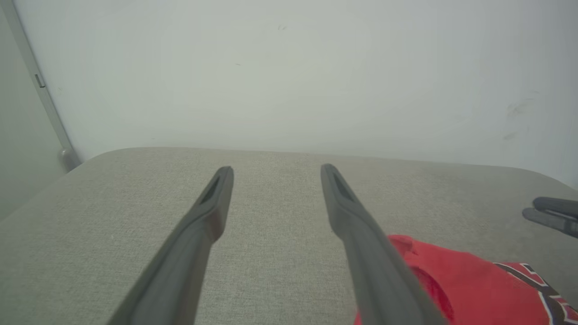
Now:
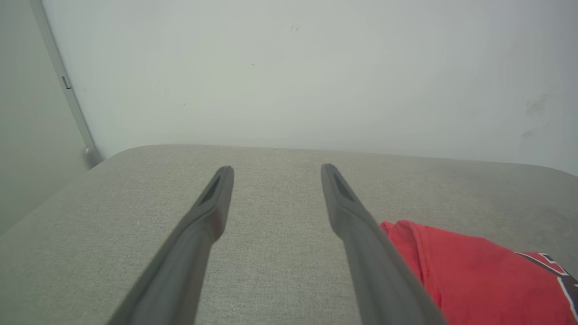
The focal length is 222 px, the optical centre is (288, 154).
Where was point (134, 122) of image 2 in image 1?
[113, 122]
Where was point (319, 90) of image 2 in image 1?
[306, 92]
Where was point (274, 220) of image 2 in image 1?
[257, 232]
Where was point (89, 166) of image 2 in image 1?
[66, 169]
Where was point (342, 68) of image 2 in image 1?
[329, 70]
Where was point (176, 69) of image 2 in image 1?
[157, 68]
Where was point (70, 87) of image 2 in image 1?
[44, 86]
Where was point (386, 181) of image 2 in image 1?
[371, 187]
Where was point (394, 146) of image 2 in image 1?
[380, 148]
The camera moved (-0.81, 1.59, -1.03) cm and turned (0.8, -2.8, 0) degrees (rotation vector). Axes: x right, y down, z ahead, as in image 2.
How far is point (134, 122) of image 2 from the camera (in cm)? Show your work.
Match in image 1: (113, 122)
Lens distortion: small
With the camera's turn undone = (113, 122) rotated by (-0.8, 2.8, 0) degrees = (130, 126)
Disparity in x = 130 - 134 = -4 px, too small to triangulate
Estimated depth ~ 70.9 cm
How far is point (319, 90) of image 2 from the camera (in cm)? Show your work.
Match in image 1: (306, 92)
Lens distortion: small
With the camera's turn undone = (306, 92) rotated by (-0.8, 2.8, 0) degrees = (317, 95)
Disparity in y = 95 - 90 = 5 px, too small to triangulate
Estimated depth ~ 62.8 cm
